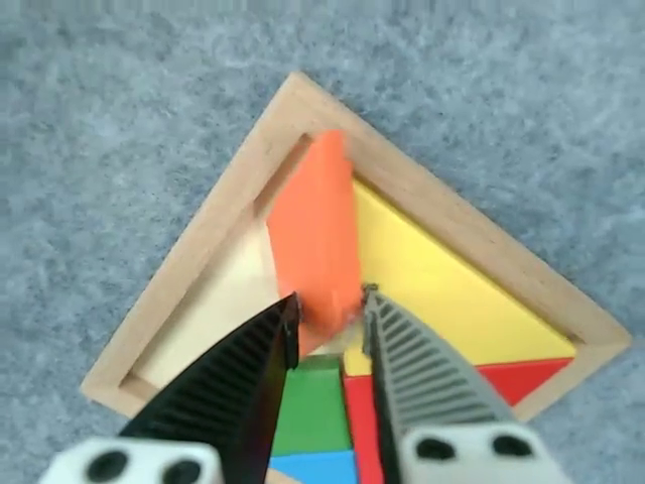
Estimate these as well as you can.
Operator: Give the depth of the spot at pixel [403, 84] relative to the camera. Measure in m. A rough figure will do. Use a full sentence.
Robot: The spot at pixel [403, 84] appears at a camera distance of 0.11 metres.
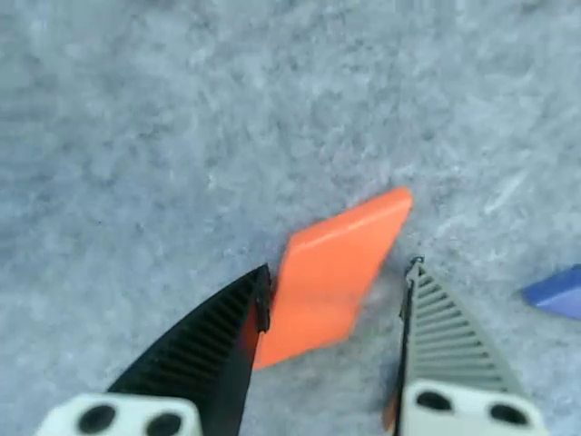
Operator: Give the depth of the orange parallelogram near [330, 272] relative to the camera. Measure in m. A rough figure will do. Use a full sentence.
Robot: The orange parallelogram near [330, 272] appears at a camera distance of 0.12 metres.
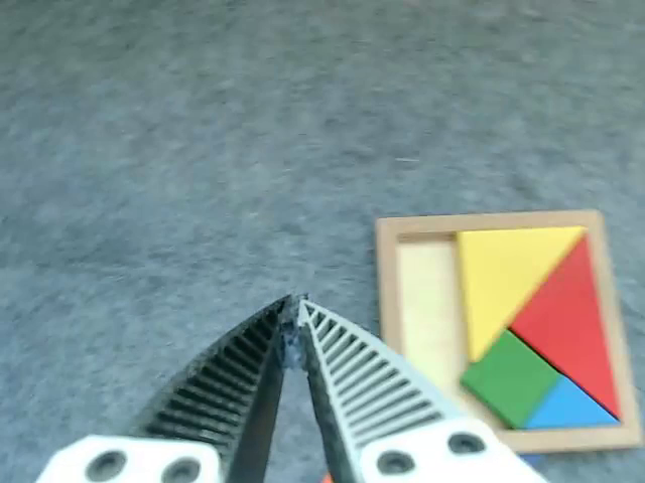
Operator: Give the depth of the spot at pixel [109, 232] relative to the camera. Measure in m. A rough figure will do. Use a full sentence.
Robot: The spot at pixel [109, 232] appears at a camera distance of 0.25 metres.
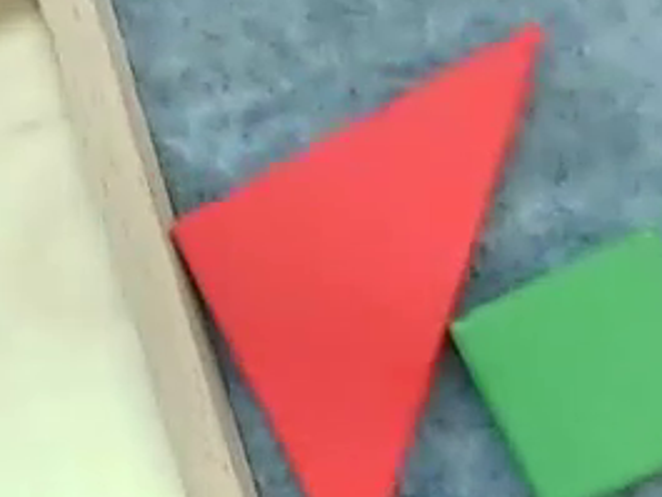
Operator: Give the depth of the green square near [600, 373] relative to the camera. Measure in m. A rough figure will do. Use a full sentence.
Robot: The green square near [600, 373] appears at a camera distance of 0.17 metres.
